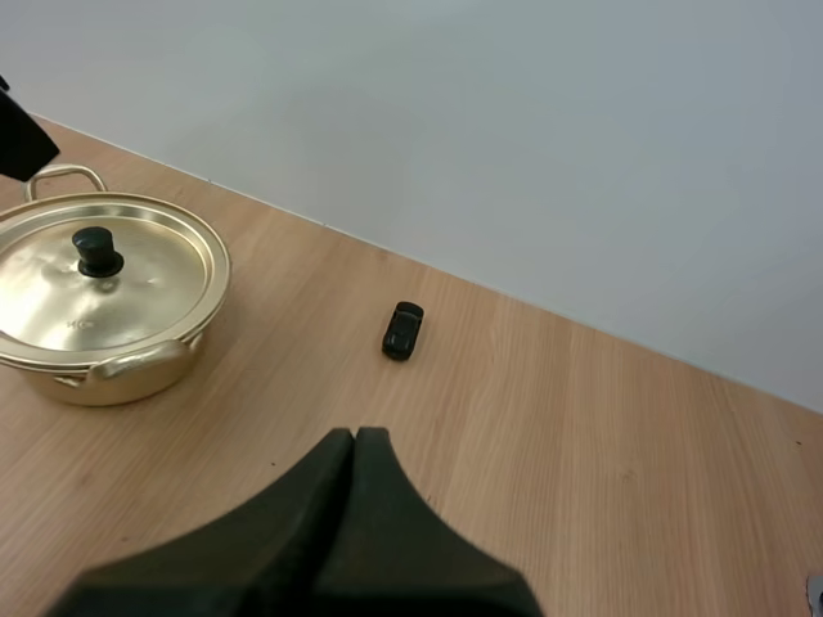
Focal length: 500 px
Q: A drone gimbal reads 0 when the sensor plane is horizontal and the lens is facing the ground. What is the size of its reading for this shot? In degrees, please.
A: 46
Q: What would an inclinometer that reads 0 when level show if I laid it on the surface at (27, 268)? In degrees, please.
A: 9
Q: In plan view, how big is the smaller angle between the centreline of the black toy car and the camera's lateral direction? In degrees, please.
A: 76
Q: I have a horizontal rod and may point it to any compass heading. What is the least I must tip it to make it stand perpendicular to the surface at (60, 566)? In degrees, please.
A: 90
